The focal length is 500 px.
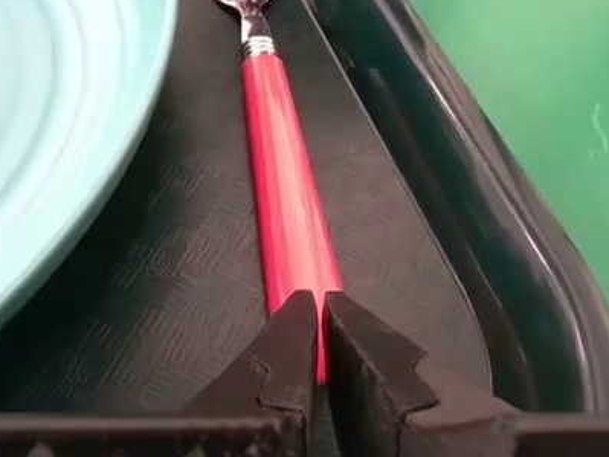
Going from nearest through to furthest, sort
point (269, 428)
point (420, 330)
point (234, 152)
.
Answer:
point (269, 428) < point (420, 330) < point (234, 152)

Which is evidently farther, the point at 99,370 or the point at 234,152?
the point at 234,152

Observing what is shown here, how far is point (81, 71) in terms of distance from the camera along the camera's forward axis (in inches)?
5.53

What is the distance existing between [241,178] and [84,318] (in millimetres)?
59

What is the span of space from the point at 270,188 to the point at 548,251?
6.7 centimetres

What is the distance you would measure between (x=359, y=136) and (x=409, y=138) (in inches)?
0.71

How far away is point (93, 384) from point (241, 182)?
68 mm

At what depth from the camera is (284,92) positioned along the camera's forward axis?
0.492 feet

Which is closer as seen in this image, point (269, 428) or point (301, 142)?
point (269, 428)

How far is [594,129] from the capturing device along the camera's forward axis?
0.605ft

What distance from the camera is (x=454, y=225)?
13.3 centimetres

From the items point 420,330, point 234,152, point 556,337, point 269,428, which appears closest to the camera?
point 269,428

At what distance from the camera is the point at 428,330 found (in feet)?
0.426

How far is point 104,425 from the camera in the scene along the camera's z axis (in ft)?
0.112

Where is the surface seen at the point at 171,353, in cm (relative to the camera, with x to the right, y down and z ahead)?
(-3.3, 3.1, 12.1)

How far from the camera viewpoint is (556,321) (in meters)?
0.108

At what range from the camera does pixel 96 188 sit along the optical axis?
0.103m

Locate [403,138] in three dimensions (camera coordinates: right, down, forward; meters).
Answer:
(0.029, -0.026, 0.146)

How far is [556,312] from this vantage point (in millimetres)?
108

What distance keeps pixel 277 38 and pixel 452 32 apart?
74mm

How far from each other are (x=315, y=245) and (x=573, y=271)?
0.057m

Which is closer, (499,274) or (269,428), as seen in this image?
(269,428)

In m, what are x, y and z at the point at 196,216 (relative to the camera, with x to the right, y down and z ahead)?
(-0.031, -0.004, 0.140)
